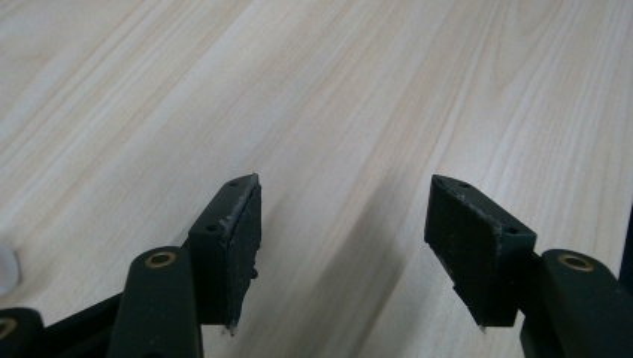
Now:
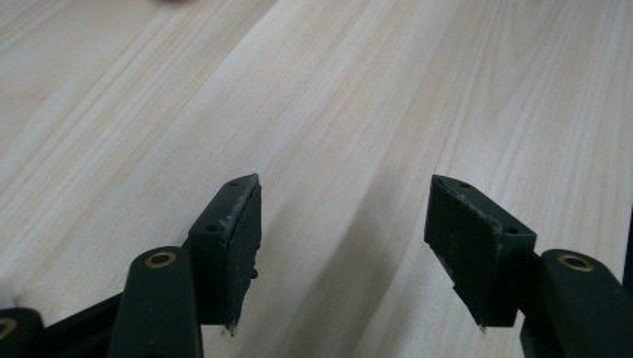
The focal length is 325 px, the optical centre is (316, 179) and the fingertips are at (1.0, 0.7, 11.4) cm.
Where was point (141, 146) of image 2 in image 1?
[141, 110]
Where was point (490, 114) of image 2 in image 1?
[494, 89]
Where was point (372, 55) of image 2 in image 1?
[376, 29]
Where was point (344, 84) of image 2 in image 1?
[347, 54]
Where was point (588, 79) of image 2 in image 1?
[596, 58]
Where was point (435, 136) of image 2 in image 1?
[437, 109]
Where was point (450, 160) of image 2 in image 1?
[451, 132]
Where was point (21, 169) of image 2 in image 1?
[24, 127]
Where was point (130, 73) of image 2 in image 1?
[134, 38]
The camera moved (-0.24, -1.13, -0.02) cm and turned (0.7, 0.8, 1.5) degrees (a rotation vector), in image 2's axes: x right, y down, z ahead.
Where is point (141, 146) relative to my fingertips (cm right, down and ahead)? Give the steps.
Match in image 1: (141, 110)
Lens distortion: small
Without the rotation = (141, 110) rotated by (-0.7, -0.8, -1.5) degrees = (134, 118)
Shift in y = 118 - 146 = -28 px
Pixels from centre = 118 - 179 = -61 px
Depth = (focal length * move down - pixels from centre * move ahead) / shift = (325 * (-1.13) - (-61) * (-0.02)) / (-28) = (-367.25 - 1.22) / (-28) = -368.47 / (-28) = 13.2 cm
Right of the camera = (x - centre x) * depth / focal length = (141 - 316) * 13.2 / 325 = -7.1 cm
Down from the camera = (y - centre y) * depth / focal length = (146 - 179) * 13.2 / 325 = -1.3 cm
Offset = (right, down, depth) - fingertips = (-7.1, -1.3, 13.2) - (1.0, 0.7, 11.4) = (-8.1, -2.0, 1.8) cm
Between the fingers? no
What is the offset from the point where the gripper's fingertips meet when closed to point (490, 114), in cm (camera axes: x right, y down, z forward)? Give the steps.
Match in image 1: (494, 89)
Lens distortion: small
Without the rotation = (494, 89) rotated by (-0.7, -0.8, -1.5) degrees = (485, 89)
Shift in y = 89 - 114 = -25 px
Pixels from centre = 89 - 179 = -90 px
Depth = (focal length * move down - pixels from centre * move ahead) / shift = (325 * (-1.13) - (-90) * (-0.02)) / (-25) = (-367.25 - 1.8) / (-25) = -369.05 / (-25) = 14.8 cm
Right of the camera = (x - centre x) * depth / focal length = (490 - 316) * 14.8 / 325 = 7.9 cm
Down from the camera = (y - centre y) * depth / focal length = (114 - 179) * 14.8 / 325 = -3.0 cm
Offset = (right, down, depth) - fingertips = (7.9, -3.0, 14.8) - (1.0, 0.7, 11.4) = (6.9, -3.7, 3.4) cm
Between the fingers? no
